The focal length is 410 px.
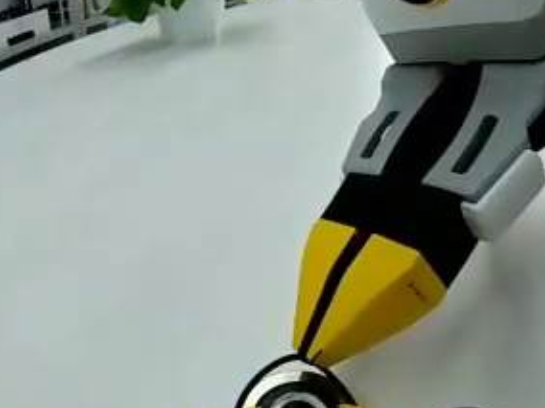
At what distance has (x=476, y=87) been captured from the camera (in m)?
0.141

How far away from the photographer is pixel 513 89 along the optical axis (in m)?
0.121

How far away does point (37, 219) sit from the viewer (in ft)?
0.883

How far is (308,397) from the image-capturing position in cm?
12.6

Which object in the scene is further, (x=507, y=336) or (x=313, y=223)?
(x=313, y=223)

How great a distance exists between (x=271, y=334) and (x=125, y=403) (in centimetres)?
7.2

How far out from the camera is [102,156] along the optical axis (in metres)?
0.346

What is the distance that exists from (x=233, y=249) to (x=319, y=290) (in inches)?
3.97

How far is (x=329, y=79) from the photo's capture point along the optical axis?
47.7 centimetres

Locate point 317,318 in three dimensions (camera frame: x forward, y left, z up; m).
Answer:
(0.130, -0.014, -0.038)

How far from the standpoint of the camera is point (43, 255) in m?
0.233

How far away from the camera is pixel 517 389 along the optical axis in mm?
134

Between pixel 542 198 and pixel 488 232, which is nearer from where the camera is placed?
pixel 488 232

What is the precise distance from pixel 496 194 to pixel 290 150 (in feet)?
0.733

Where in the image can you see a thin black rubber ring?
[269,380]

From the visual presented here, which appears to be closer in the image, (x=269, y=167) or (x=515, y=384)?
(x=515, y=384)

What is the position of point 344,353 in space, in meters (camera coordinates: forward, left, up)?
(0.122, -0.022, -0.048)

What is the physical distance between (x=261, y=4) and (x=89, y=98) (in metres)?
0.934
